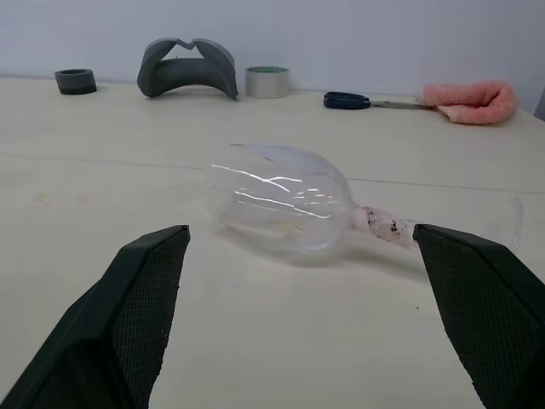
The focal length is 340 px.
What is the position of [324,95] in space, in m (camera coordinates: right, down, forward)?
(0.101, -0.195, 0.608)

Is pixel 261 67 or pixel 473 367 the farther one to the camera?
pixel 261 67

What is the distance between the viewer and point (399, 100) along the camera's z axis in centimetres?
65.5

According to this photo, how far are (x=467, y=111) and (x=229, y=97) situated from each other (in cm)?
40.7

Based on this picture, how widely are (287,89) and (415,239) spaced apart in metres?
0.587

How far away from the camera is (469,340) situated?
75 millimetres

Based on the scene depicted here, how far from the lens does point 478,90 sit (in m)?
0.540

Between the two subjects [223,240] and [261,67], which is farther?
[261,67]

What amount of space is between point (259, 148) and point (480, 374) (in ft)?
0.618

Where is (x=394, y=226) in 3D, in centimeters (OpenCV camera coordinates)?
(7.8, 1.4, 20.9)

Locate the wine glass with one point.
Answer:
(285,199)

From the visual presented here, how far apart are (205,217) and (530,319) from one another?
23.4 cm

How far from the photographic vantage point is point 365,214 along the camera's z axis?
22.1 cm

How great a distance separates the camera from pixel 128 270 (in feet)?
0.225

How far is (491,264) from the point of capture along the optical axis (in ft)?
0.230

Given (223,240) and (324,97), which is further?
(324,97)

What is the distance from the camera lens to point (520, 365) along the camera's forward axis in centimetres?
6.1

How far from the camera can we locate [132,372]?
0.063 meters
